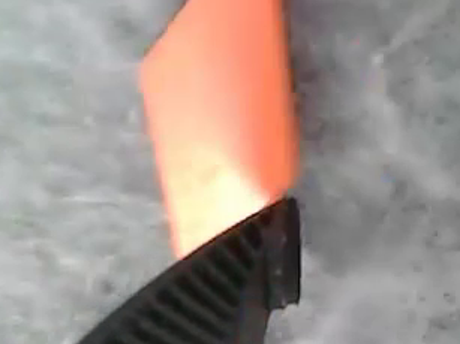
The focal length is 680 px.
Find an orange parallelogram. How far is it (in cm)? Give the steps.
Pixel: (224, 94)
Edges: (143, 94), (292, 77)
Size in pixels = sqrt((292 - 143)**2 + (94 - 77)**2) = 150 px
Physical size ~ 2.9 cm
Distance = focal length * physical size / size in pixels = 680 * 2.9 / 150 = 13.1 cm
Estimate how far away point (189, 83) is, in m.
0.125
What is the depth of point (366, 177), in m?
0.130
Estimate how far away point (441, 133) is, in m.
0.126
